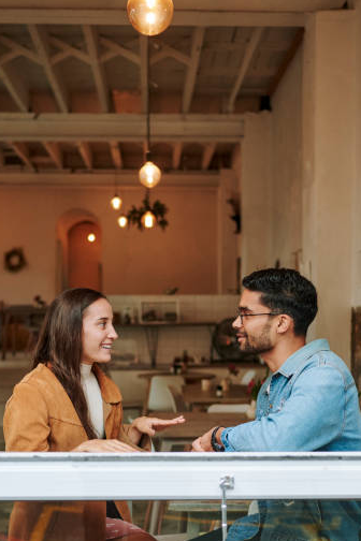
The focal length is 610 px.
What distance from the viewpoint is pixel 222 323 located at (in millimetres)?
9214

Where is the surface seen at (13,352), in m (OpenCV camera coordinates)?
(-3.25, 1.60, 11.75)

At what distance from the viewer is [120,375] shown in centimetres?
854

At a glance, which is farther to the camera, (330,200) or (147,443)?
(330,200)

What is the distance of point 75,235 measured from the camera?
15221mm

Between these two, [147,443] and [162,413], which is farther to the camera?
[162,413]

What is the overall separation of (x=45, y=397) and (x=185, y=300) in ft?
26.9

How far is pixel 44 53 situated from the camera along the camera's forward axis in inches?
247

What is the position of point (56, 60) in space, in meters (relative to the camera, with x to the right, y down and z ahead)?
(-1.34, -2.28, 6.57)

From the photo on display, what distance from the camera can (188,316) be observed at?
1000 centimetres

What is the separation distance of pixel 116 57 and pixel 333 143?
3740mm

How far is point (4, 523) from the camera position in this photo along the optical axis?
3.19ft

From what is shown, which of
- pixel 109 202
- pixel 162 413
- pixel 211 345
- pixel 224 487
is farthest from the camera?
pixel 109 202

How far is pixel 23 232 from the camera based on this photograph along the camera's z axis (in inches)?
543

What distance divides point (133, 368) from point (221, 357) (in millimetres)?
1429

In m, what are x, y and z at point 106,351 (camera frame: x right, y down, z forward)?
(-0.24, 0.27, 1.98)

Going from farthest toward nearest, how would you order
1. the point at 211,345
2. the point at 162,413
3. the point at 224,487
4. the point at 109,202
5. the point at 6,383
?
1. the point at 109,202
2. the point at 211,345
3. the point at 6,383
4. the point at 162,413
5. the point at 224,487

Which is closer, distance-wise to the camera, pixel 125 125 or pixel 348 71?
pixel 348 71

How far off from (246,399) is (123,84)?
5.07 m

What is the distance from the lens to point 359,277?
441 cm

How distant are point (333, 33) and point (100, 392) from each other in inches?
145

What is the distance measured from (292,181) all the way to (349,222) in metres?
2.09

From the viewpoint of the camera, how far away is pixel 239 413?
4.33 m
